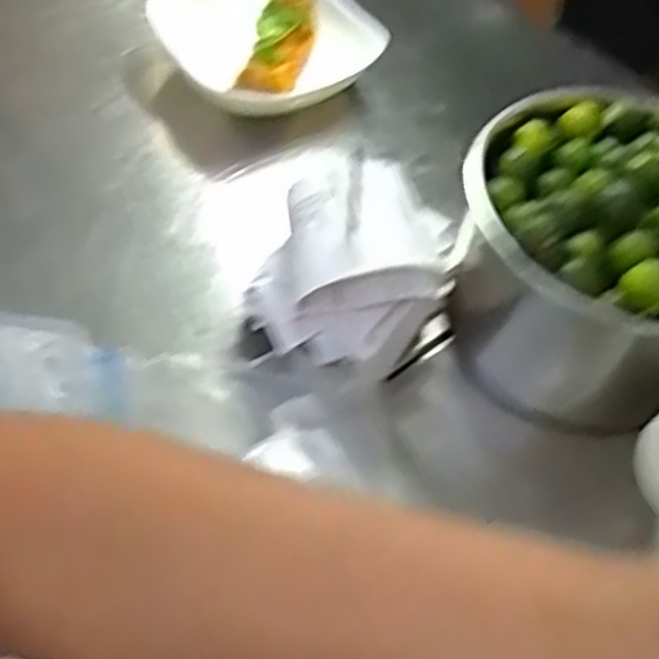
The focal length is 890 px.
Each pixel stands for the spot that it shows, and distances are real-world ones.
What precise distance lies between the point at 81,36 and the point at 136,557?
570mm

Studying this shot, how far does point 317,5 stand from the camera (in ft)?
2.263

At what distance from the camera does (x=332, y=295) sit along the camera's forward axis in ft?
1.580

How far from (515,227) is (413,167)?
0.657ft

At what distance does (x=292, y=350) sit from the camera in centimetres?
48.6

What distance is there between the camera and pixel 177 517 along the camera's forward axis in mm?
236

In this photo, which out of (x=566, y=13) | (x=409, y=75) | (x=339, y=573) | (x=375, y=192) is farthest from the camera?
(x=566, y=13)

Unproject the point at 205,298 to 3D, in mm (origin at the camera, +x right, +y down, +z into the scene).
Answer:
(-78, -20, 556)

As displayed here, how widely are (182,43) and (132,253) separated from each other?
23.0 cm

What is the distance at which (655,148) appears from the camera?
482 millimetres

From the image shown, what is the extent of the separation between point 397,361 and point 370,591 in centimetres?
31.3

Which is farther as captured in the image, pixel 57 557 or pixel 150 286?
pixel 150 286

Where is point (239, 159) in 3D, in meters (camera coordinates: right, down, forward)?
(-0.066, -0.124, 0.637)

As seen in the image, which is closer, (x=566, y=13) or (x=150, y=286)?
(x=150, y=286)

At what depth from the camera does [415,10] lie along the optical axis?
88.9 cm

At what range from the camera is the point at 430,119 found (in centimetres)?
68.0

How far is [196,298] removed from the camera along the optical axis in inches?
21.84

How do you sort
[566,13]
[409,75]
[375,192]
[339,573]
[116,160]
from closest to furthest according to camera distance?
[339,573]
[375,192]
[116,160]
[409,75]
[566,13]

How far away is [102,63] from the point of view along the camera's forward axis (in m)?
0.686

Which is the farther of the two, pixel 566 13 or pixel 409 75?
pixel 566 13

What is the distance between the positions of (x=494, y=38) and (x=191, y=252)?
0.359 metres

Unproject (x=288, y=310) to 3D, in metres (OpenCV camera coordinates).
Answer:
(-0.023, -0.011, 0.494)

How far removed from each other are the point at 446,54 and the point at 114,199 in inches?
12.50
